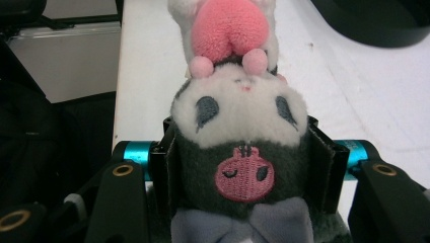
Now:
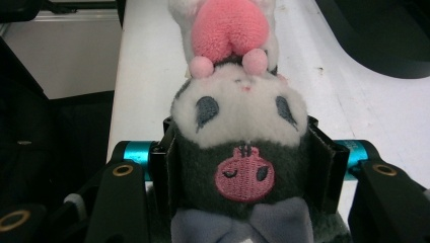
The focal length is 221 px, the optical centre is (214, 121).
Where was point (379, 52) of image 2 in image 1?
[364, 24]
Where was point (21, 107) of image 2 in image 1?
[28, 104]
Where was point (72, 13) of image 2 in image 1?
[70, 28]
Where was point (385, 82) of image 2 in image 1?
[373, 52]
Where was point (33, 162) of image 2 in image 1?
[42, 152]
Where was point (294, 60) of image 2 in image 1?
[285, 38]
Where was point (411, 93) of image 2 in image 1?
[397, 61]
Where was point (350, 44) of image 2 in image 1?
[336, 20]
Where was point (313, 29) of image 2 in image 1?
[302, 12]
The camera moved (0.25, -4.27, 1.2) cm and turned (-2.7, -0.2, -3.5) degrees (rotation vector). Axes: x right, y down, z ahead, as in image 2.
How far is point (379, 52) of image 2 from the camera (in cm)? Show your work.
In image 1: (364, 24)
Lens distortion: small
Without the rotation = (364, 24) rotated by (2.7, 0.2, 3.5) degrees = (374, 21)
Disparity in y = 21 − 52 = -31 px
Pixels from centre = 21 − 121 = -100 px
Depth = (focal length × move down − pixels from centre × move ahead) / disparity = (221 × (-4.27) − (-100) × 1.2) / (-31) = (-943.67 − (-120)) / (-31) = -823.67 / (-31) = 26.6 cm
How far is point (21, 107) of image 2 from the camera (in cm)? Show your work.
In image 1: (28, 104)
Lens distortion: small
Without the rotation = (28, 104) rotated by (2.7, 0.2, 3.5) degrees = (30, 82)
Disparity in y = 82 − 107 = -25 px
Pixels from centre = 82 − 121 = -39 px
Depth = (focal length × move down − pixels from centre × move ahead) / disparity = (221 × (-4.27) − (-39) × 1.2) / (-25) = (-943.67 − (-46.8)) / (-25) = -896.87 / (-25) = 35.9 cm
